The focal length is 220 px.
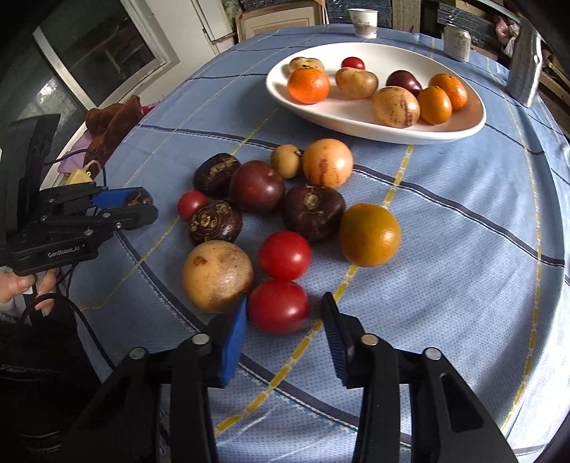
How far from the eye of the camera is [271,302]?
0.108 metres

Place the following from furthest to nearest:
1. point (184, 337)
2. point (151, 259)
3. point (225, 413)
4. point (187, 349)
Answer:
point (151, 259)
point (184, 337)
point (225, 413)
point (187, 349)

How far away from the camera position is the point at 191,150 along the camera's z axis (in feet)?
0.769

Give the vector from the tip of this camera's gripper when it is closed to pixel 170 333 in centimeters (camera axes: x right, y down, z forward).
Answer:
(-8.4, 2.8, 0.2)

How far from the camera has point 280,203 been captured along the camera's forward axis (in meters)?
0.150

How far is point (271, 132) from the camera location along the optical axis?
0.209m

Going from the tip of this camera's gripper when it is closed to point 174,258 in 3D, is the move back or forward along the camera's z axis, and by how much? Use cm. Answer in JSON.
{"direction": "forward", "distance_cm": 3.8}

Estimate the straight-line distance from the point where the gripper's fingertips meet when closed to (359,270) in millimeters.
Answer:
48

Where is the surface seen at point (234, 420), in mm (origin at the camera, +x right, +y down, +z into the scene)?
(-29, 98, 89)

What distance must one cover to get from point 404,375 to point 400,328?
0.168 feet

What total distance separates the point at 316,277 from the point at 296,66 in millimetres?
245

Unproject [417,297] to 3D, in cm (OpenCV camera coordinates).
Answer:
(8.1, 3.4, 11.6)

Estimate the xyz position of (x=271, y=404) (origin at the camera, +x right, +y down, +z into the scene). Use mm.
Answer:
(-8, 90, 98)

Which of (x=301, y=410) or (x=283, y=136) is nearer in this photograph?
(x=301, y=410)

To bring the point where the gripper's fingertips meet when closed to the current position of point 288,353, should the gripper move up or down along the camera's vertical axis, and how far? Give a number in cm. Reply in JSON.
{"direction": "down", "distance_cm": 2.7}

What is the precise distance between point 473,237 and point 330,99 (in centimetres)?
19.5

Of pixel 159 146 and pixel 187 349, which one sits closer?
pixel 187 349

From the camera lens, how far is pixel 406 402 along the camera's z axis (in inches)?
3.40

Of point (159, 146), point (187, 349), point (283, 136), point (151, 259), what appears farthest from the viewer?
point (159, 146)

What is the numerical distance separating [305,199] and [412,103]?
0.432ft

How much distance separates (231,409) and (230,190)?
14.2 centimetres

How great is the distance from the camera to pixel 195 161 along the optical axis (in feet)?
0.726

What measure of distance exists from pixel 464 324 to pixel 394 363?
0.276 ft

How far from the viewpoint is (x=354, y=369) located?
6.8 centimetres

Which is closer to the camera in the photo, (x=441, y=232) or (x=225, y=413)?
(x=225, y=413)

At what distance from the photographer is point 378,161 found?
163mm

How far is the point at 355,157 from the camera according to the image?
0.171m
